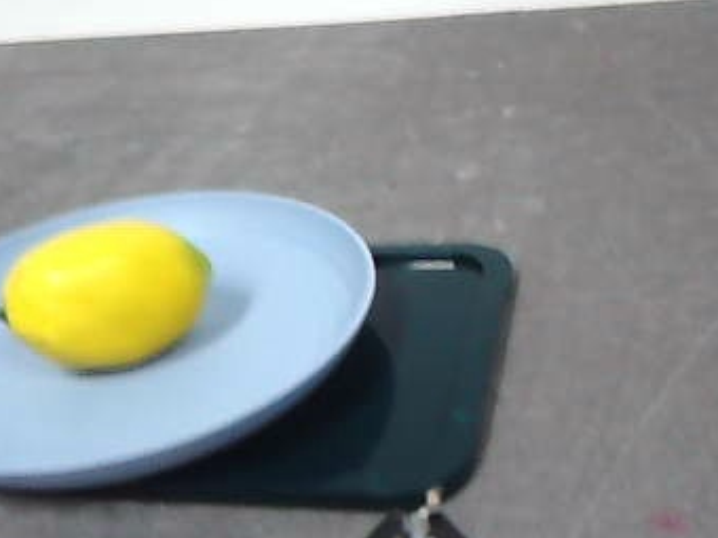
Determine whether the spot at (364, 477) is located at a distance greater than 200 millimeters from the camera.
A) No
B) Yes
B)
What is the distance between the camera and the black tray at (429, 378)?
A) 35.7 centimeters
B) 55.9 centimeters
A)
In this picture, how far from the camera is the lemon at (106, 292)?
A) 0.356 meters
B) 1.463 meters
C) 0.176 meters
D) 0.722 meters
A)
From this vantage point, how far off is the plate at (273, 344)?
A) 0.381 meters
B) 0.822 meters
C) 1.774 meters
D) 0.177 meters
A)
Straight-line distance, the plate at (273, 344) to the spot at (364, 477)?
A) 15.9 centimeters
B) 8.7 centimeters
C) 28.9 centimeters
B)
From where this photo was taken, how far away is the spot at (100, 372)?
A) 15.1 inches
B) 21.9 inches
A)
